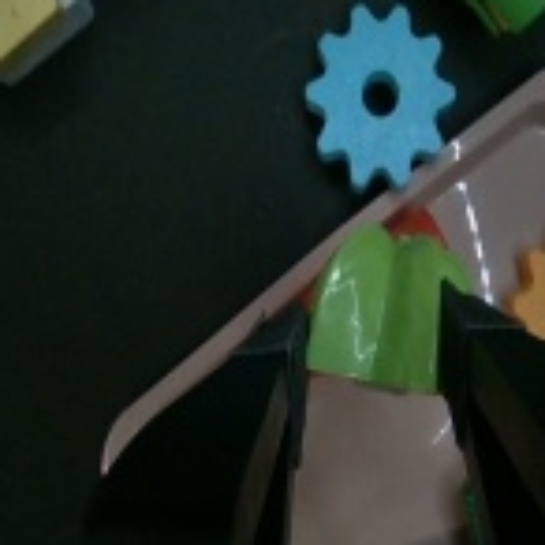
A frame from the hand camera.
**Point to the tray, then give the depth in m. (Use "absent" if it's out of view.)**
(378,479), 0.207 m

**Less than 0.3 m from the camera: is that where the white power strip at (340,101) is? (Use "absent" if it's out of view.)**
absent

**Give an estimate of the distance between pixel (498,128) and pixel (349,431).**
About 0.094 m.

